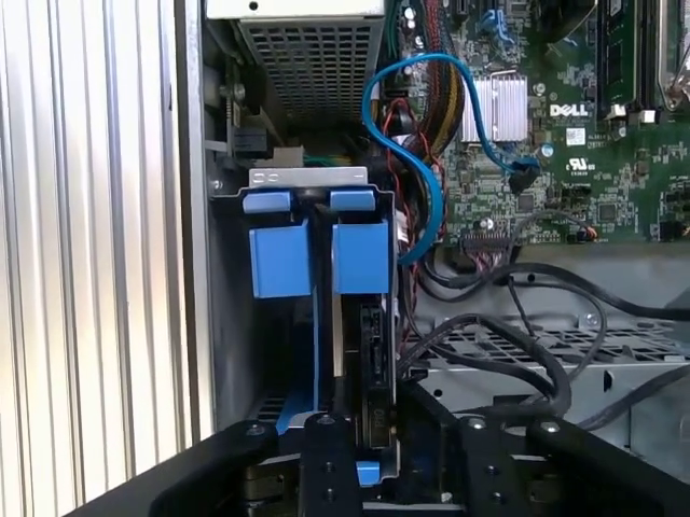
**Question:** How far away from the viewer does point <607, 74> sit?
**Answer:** About 28.0 cm from the camera.

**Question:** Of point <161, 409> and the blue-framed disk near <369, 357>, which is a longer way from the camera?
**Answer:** That would be point <161, 409>.

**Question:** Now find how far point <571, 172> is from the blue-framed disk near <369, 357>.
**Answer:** ~22.0 cm

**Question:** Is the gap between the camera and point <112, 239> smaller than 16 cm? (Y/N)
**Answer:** N

